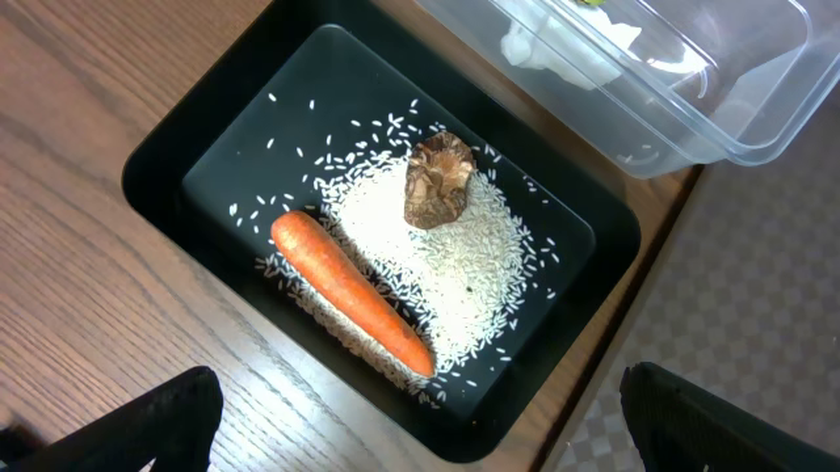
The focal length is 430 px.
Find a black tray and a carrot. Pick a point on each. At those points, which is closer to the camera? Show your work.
Black tray: at (324, 51), depth ≈ 29.6 cm
Carrot: at (307, 247), depth ≈ 25.3 cm
Comparison: 25.3 < 29.6
Answer: carrot
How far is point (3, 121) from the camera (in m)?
0.280
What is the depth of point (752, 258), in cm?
30.1
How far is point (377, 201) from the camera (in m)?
0.287
